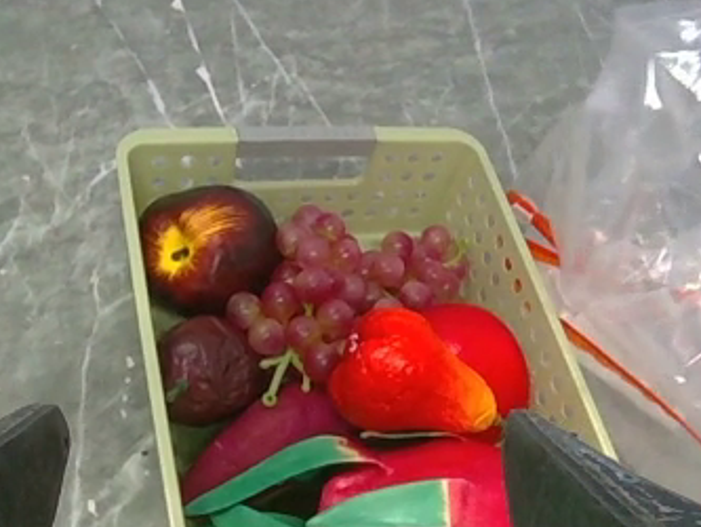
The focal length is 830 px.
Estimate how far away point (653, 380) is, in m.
0.484
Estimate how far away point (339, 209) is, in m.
0.496
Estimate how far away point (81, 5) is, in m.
0.584
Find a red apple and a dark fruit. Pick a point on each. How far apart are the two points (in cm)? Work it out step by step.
Red apple: pixel (211, 247), depth ≈ 40.9 cm
Dark fruit: pixel (215, 378), depth ≈ 38.7 cm
Gap across the image ≈ 6.3 cm
Depth gap = 40.9 - 38.7 = 2.2 cm
Straight-line distance = √(gap across the image² + depth gap²) = √(6.3² + 2.2²) = 6.7 cm
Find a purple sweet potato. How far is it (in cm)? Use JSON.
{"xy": [262, 431], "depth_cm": 39.1}
